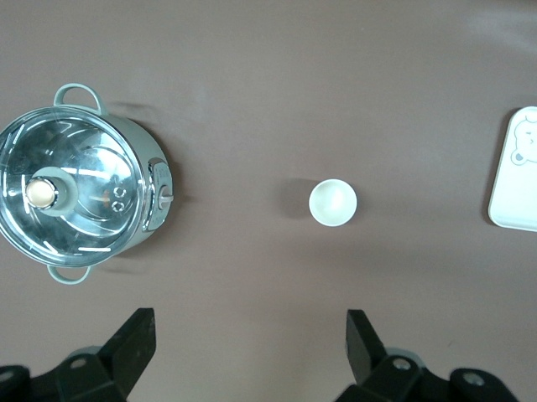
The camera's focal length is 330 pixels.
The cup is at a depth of 0.547 m.
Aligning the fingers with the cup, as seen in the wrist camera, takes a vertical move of 0.038 m up.
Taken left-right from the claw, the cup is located 0.113 m to the right.
